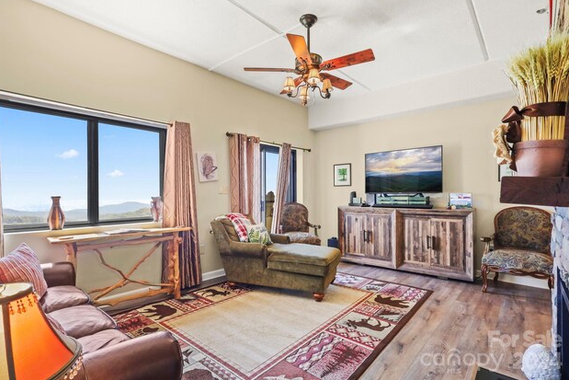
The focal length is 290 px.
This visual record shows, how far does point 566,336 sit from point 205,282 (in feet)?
11.7

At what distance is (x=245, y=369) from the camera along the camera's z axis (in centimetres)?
201

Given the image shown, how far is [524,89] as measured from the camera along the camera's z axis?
0.87m

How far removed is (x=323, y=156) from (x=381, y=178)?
142 cm

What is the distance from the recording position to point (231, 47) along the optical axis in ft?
11.3

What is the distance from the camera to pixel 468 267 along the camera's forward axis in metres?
3.78

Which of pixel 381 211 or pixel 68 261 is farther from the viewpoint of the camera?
pixel 381 211

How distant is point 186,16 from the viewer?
111 inches

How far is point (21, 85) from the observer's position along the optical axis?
2.61 metres

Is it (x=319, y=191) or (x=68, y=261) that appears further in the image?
(x=319, y=191)

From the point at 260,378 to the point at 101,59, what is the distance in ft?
11.2

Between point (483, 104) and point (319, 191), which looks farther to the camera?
point (319, 191)

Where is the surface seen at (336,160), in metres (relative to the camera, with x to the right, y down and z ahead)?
(1.04, -0.58, 5.64)

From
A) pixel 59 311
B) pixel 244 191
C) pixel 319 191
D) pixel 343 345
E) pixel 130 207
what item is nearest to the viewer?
pixel 59 311

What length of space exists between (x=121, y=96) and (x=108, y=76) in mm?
220

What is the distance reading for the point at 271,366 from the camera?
2.04 meters

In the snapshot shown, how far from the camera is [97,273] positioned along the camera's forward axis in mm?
3093

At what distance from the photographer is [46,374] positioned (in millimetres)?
651

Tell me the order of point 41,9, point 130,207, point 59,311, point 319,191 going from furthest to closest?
point 319,191, point 130,207, point 41,9, point 59,311

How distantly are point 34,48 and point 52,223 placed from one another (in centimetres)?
163

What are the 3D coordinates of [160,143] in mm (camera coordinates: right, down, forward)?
(-1642, -622, 3816)

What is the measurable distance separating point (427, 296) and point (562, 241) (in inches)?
85.6

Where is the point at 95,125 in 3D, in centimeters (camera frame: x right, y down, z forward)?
(-211, -72, 321)
